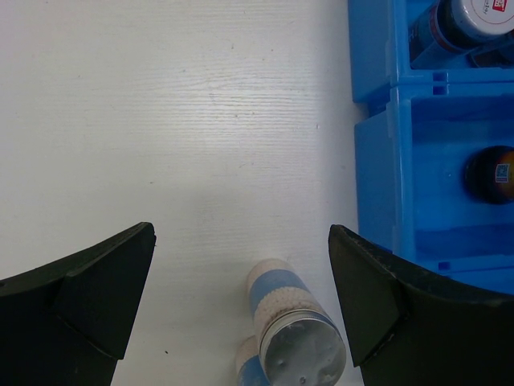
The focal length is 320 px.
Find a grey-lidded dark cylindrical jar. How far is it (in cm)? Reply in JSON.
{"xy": [302, 350], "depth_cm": 20.7}
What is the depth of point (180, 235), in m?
0.344
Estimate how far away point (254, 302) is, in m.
0.280
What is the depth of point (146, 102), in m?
0.334
